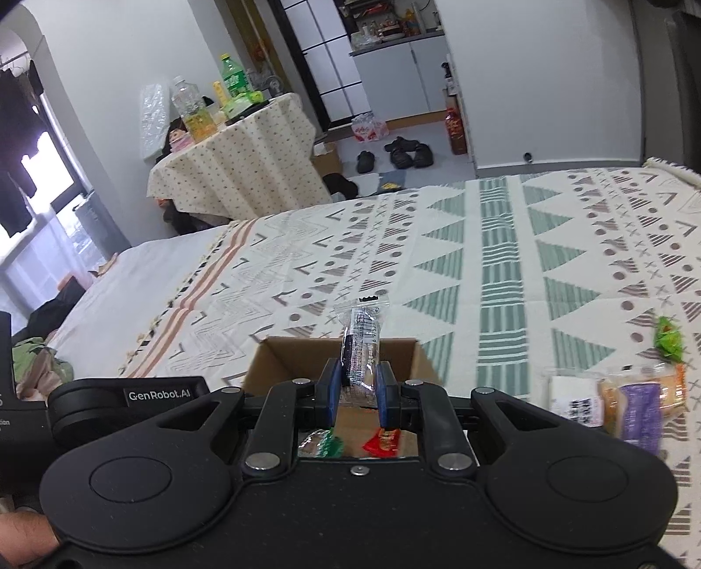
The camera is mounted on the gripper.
### what depth is the bedspread near x=504, y=263 at
[centimetres]
41

### Say the depth of the cloth-covered table near x=236, y=174. [centimetres]
87

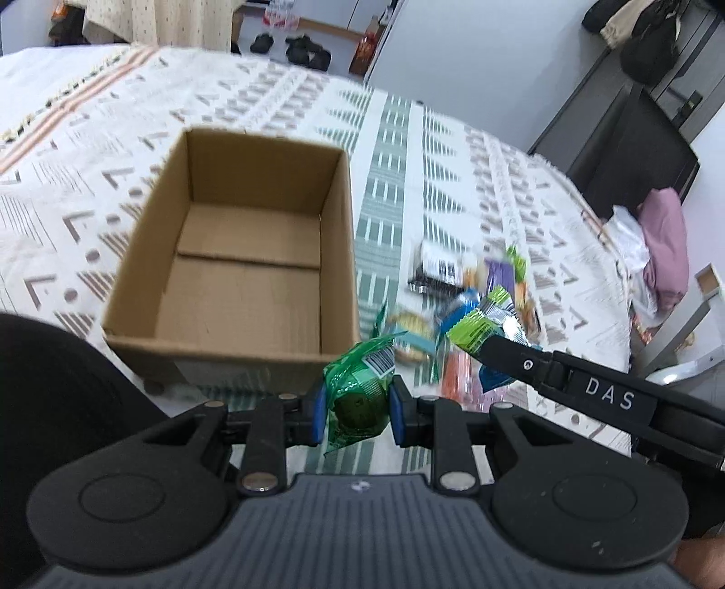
### what depth is the point at x=453, y=472 at
[centimetres]
6

### Say the depth of the cardboard box near x=236, y=281. [centimetres]
29

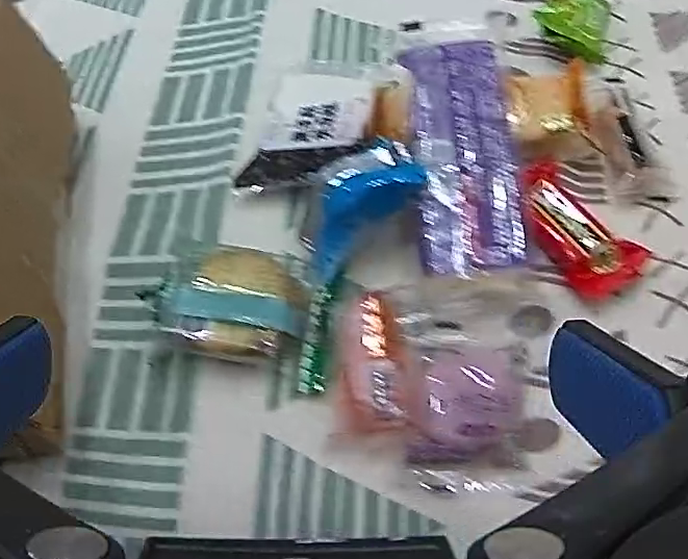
### what depth is the red candy near x=579, y=237 at
[centimetres]
30

### Say the depth of the long purple bar near x=464, y=159. [centimetres]
30

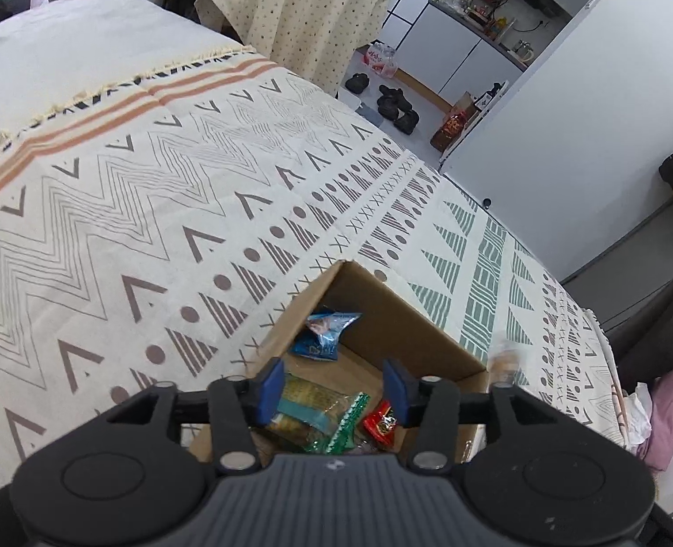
### what depth is the yellow-green packet near x=310, y=401 at
[centimetres]
22

### Say the depth of the open cardboard box near x=408, y=318. [centimetres]
25

